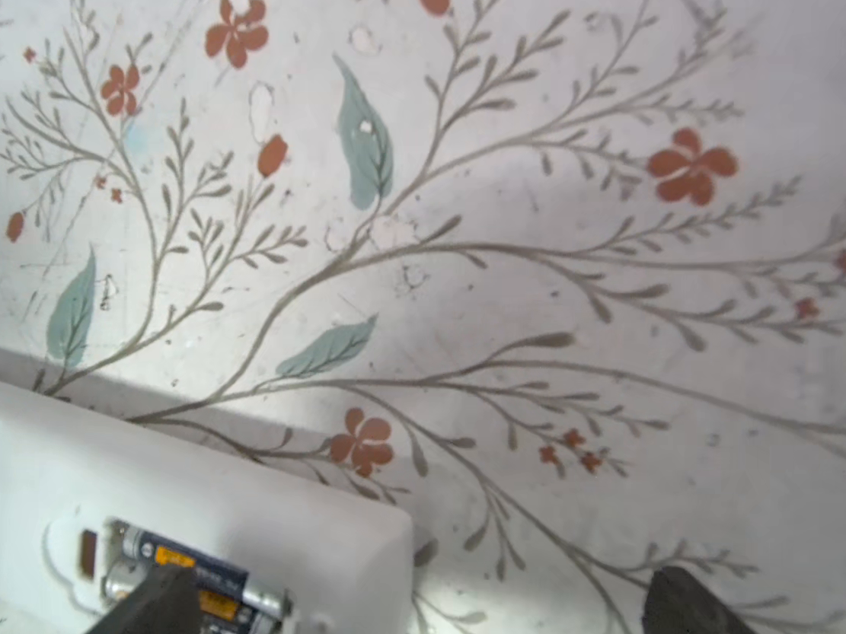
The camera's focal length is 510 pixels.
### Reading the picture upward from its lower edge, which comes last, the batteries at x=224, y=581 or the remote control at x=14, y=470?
the remote control

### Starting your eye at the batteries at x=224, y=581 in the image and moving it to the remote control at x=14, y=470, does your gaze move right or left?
left

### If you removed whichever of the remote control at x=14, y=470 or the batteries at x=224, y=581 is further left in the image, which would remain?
the batteries

